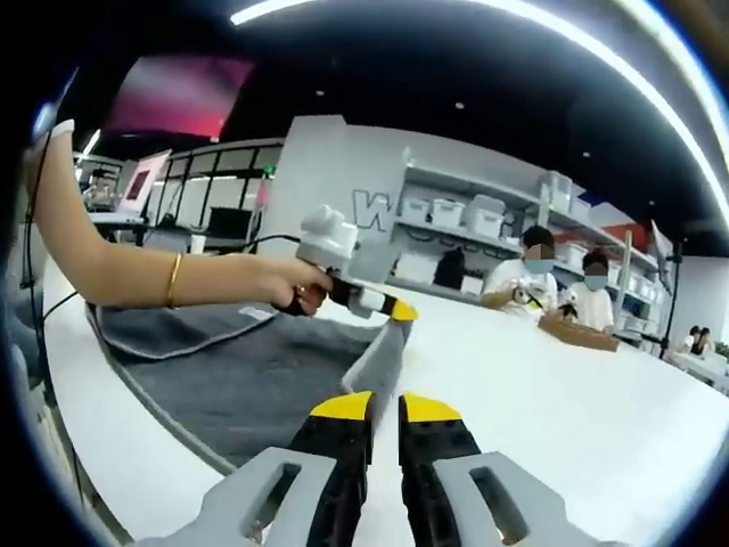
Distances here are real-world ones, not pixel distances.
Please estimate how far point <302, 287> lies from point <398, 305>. The distance is about 0.126 m.
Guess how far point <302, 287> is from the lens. It's 0.291 m away.
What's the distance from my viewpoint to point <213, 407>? 0.136 m.
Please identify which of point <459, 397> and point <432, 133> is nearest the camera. Point <459, 397>, I think.
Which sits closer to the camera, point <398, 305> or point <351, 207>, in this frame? Point <398, 305> is nearer the lens.
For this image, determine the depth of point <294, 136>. I'd say 2.705 m.
